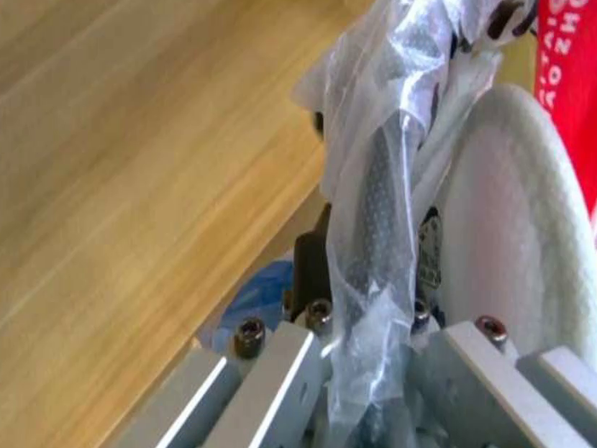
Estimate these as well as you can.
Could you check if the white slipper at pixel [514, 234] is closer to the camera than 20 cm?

yes

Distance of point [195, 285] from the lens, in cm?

32.4 cm

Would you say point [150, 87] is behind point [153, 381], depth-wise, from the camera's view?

yes

